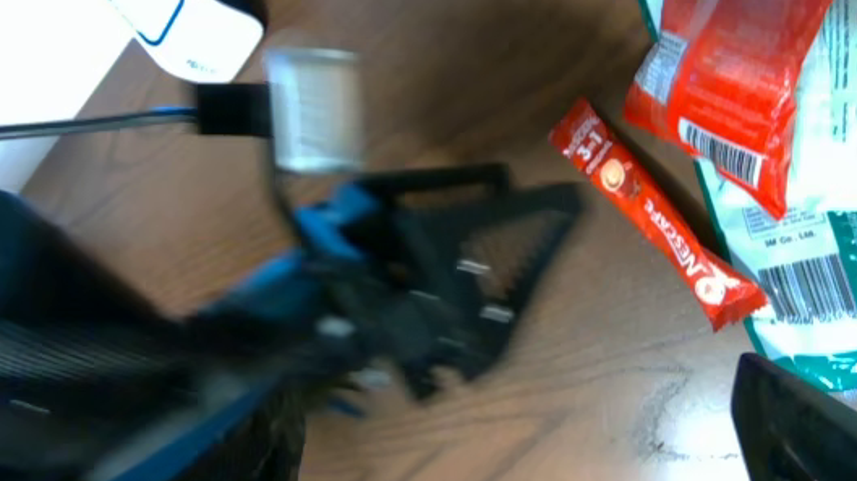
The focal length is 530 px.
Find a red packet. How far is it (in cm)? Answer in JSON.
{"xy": [729, 297], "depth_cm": 27.0}
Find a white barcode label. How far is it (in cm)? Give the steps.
Location: (805, 284)
Opposite edges: (802, 261), (813, 320)
Size in pixels = sqrt((813 - 802)^2 + (320 - 261)^2) = 60 px
Actual size: about 2.9 cm
Depth = focal length * actual size / size in pixels = 530 * 2.9 / 60 = 25.6 cm
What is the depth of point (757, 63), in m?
0.206
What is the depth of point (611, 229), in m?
0.319
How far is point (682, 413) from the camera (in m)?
0.303
